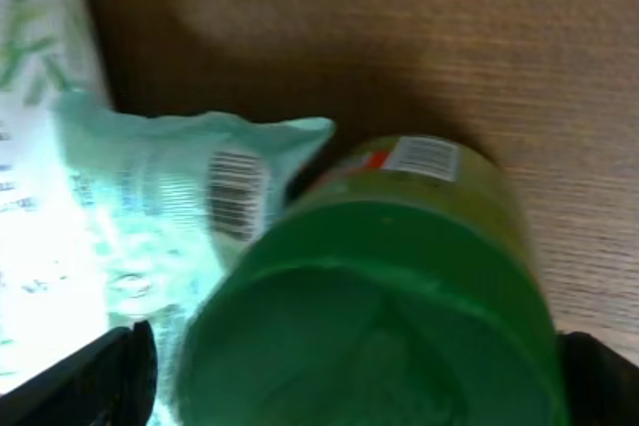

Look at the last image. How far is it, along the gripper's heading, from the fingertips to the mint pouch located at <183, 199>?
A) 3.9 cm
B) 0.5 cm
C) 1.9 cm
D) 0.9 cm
A)
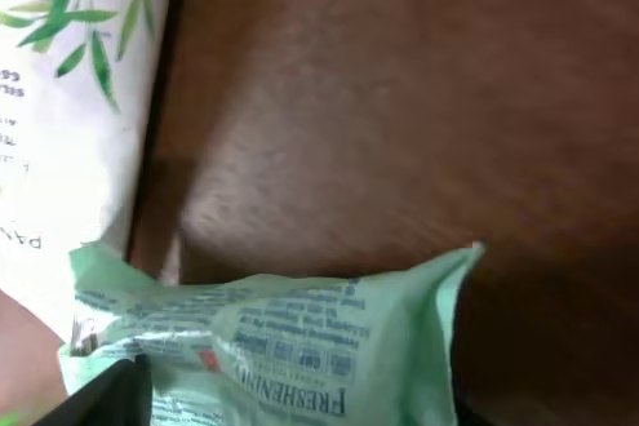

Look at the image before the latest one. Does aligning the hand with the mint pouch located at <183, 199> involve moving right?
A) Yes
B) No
B)
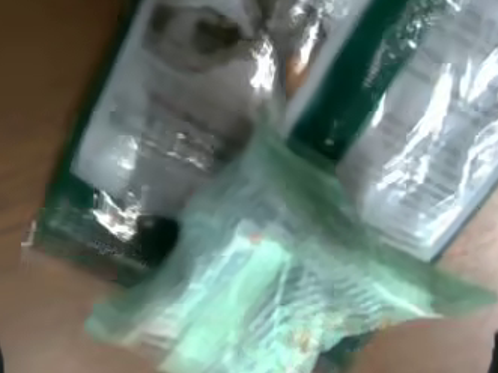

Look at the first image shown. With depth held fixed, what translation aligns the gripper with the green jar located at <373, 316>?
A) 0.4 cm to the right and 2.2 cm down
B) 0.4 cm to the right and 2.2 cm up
B)
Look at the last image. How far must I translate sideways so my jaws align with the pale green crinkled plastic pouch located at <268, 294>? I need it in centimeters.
1.0 cm to the right
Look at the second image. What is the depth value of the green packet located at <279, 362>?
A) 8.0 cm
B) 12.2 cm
A)
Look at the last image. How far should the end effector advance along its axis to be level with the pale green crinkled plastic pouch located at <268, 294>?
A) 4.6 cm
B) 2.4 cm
A)
